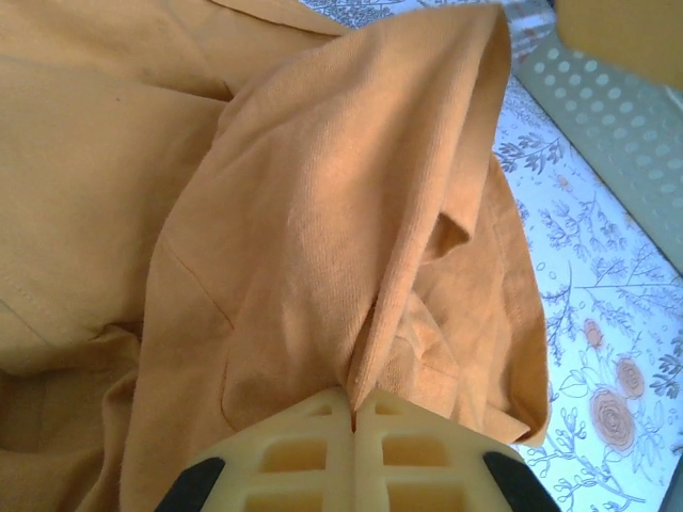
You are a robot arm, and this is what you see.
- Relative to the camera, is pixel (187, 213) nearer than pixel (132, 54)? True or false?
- True
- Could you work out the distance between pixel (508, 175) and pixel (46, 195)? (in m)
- Approx. 0.295 m
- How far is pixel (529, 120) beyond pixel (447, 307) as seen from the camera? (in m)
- Approx. 0.165 m
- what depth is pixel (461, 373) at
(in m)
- Approx. 0.186 m
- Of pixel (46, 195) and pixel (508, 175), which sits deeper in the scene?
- Pixel (508, 175)
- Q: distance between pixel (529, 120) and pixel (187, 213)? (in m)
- Approx. 0.340 m
